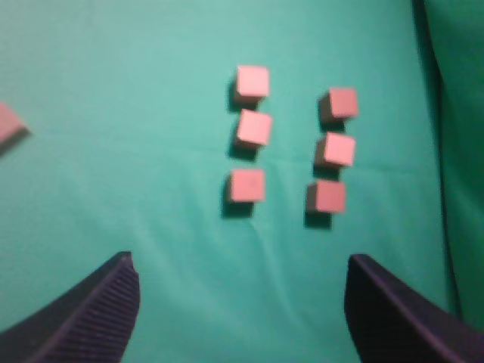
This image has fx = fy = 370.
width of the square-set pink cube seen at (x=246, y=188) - 0.034 m
